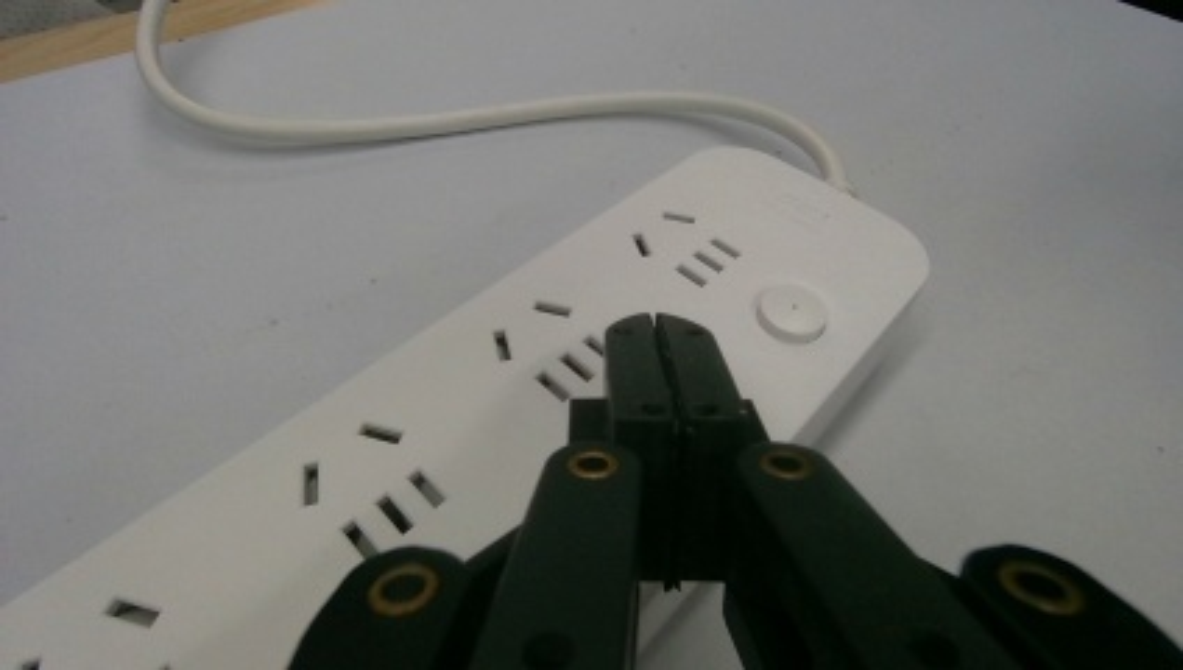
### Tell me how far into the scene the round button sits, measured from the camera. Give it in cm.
Along the camera's viewing axis, the round button is 12.7 cm out.

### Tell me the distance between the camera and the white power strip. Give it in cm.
By my estimate, the white power strip is 11.0 cm from the camera.

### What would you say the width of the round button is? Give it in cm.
For the round button, the width is 1.4 cm.

